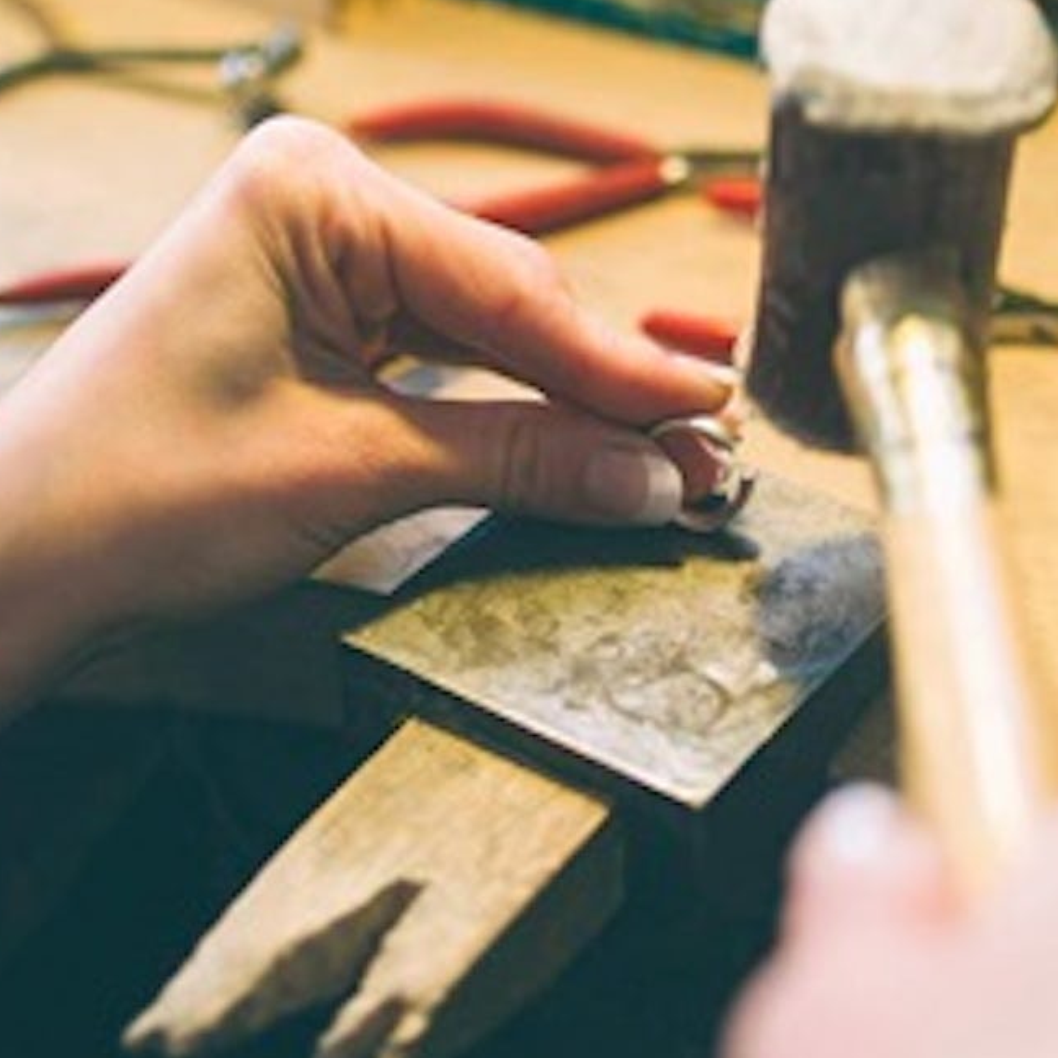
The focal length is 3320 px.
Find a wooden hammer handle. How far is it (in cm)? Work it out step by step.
Position in the image: (946, 564)
Edges: (898, 258), (991, 879)
Span in pixels = √((991 - 898)² + (879 - 258)²) = 628 px
Actual span ≈ 11.2 cm
Depth = focal length × actual span / span in pixels = 3320 × 11.2 / 628 = 59.2 cm
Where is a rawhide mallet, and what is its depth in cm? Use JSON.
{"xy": [910, 330], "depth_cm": 63.0}
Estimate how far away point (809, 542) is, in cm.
72.0
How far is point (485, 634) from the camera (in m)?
0.69
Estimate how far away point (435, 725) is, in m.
0.68
